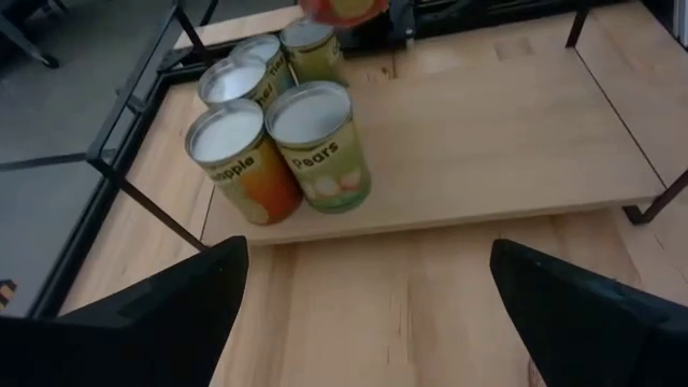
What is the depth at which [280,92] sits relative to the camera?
1.130 feet

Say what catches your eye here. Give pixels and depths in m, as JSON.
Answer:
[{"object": "shelf cans", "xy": [282, 140], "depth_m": 0.257}]

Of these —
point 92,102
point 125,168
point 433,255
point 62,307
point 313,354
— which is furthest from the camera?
point 92,102

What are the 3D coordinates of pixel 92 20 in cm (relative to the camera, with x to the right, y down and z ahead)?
(-256.1, -178.2, 347.6)

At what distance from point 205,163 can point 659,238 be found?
0.377 metres

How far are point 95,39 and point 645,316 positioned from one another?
4.271m

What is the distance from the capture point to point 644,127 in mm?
353

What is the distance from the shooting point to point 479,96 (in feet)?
1.202

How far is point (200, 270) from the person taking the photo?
0.079 m

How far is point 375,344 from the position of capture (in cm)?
29.4

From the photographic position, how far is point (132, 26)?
10.561 ft

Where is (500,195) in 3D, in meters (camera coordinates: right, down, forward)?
(0.133, -0.002, 0.300)

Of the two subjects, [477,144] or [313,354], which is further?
[477,144]

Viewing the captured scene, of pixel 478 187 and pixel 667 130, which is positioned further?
pixel 667 130

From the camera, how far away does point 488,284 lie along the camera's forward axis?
11.89 inches

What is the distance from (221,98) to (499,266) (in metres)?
0.276

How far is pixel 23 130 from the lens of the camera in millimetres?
2560

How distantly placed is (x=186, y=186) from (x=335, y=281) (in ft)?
0.829
